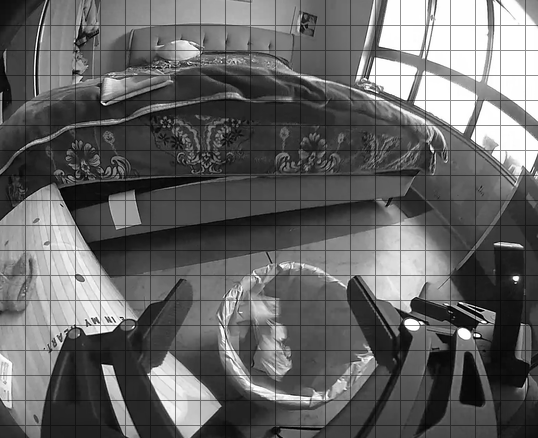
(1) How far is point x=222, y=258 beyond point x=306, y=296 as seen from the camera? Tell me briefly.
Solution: by 29.0 cm
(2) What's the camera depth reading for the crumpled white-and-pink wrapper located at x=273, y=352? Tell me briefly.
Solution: I'd say 35.8 cm.
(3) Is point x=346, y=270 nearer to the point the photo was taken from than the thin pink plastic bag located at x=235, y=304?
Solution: no
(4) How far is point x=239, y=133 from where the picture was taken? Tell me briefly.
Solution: Close to 45.9 cm.
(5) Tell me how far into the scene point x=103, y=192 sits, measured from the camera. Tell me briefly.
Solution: 41.2 cm from the camera.
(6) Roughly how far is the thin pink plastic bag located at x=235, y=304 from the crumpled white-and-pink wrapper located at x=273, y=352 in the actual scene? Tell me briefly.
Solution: Roughly 13.8 cm in a straight line.
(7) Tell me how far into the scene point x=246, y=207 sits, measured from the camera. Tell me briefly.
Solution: 66.8 cm, roughly.
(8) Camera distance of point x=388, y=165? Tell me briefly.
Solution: Depth: 74.0 cm.
